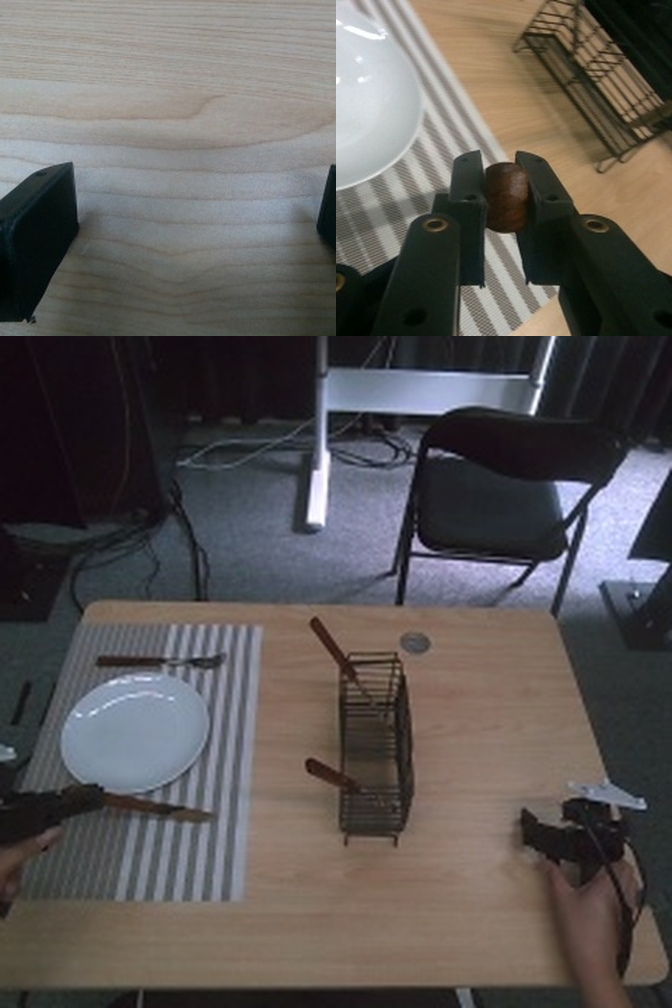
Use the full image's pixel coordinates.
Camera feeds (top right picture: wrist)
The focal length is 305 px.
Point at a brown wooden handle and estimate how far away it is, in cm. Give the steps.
Position in the image: (506, 196)
Edges: (506, 162), (506, 233)
Size in the image = 233 − 162 = 71 px
Actual size ≈ 2.0 cm
Depth = focal length × actual size ÷ size in the image = 305 × 2.0 ÷ 71 = 8.6 cm
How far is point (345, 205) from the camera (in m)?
0.202
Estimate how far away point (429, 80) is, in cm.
30.6
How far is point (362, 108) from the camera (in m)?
0.247
